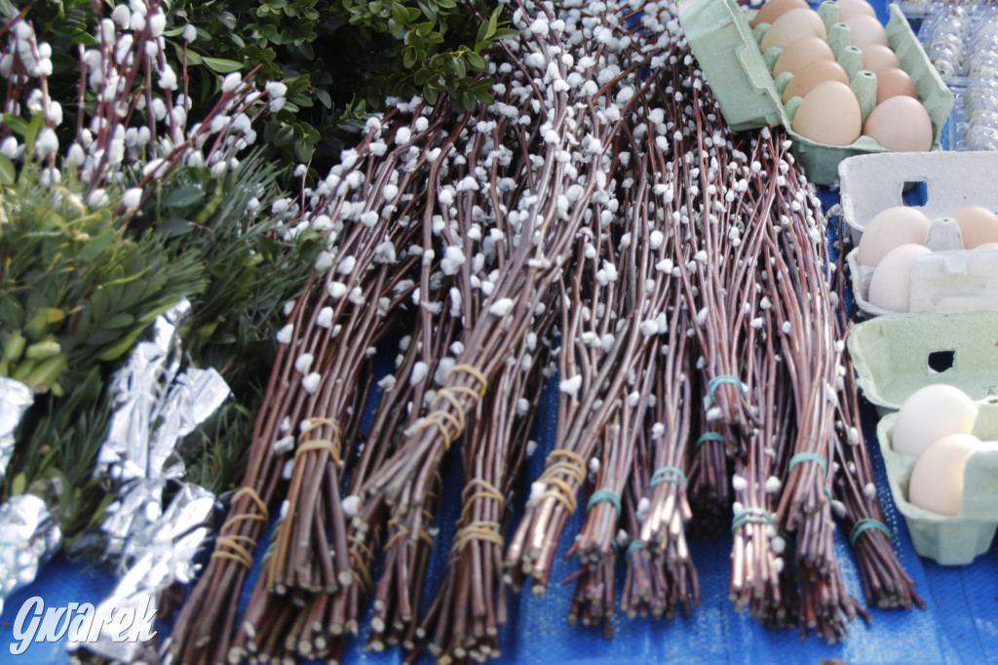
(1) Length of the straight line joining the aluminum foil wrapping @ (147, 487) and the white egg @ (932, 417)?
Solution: roughly 0.448 metres
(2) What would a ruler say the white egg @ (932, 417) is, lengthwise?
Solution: roughly 0.052 metres
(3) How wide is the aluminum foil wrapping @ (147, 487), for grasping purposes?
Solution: roughly 0.064 metres
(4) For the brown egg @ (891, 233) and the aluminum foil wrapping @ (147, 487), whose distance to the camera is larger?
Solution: the brown egg
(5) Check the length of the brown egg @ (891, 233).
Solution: roughly 0.056 metres
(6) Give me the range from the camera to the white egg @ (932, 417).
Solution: roughly 0.680 metres
